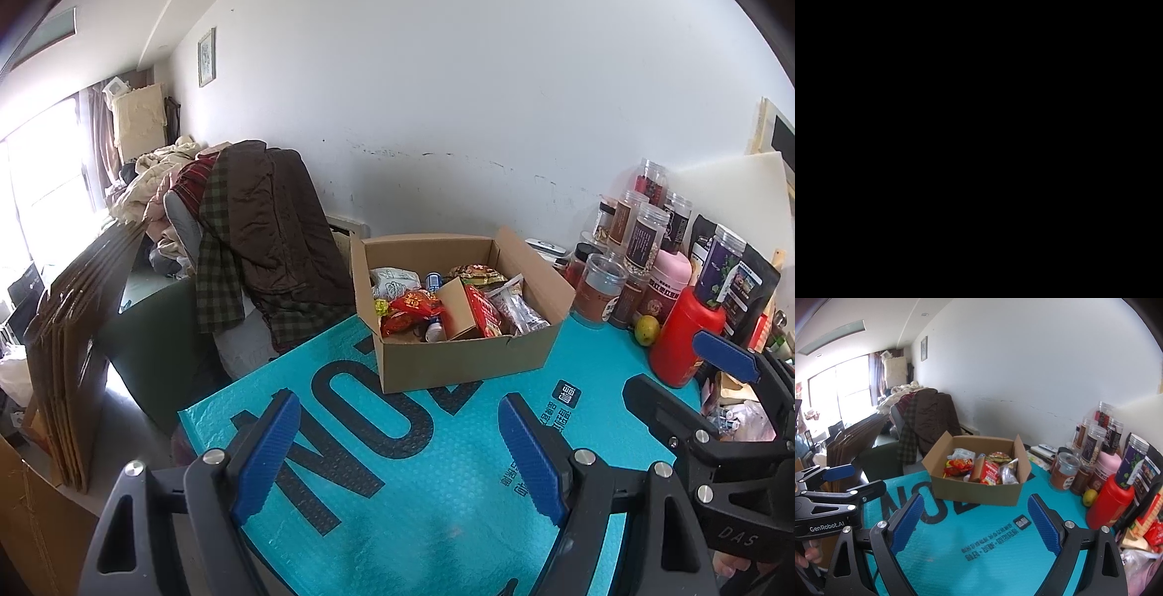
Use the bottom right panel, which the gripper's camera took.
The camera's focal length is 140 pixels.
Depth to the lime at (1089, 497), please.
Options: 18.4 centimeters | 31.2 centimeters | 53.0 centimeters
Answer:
31.2 centimeters
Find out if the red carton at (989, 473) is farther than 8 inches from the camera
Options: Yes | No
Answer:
Yes
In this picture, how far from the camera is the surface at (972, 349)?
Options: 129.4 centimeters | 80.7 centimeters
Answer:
80.7 centimeters
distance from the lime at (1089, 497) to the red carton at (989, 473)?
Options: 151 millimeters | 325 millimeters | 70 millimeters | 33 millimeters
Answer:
325 millimeters
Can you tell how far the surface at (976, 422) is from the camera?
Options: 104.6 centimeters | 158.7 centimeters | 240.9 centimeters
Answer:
104.6 centimeters
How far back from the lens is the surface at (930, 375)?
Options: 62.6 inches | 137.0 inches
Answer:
62.6 inches
